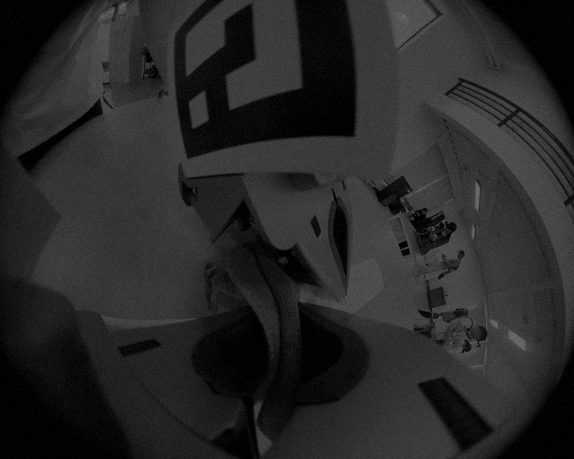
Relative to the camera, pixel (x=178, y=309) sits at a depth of 8.8 centimeters.
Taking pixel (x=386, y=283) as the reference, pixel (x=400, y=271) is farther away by 7.1 centimeters.
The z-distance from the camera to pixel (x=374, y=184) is 351.5 centimeters.
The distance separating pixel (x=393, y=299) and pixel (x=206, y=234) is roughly 39.1 centimeters.
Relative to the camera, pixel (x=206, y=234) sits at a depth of 12.5 centimeters.
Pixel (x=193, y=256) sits 11.1 centimeters from the camera.
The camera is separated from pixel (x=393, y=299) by 25.2 centimeters.
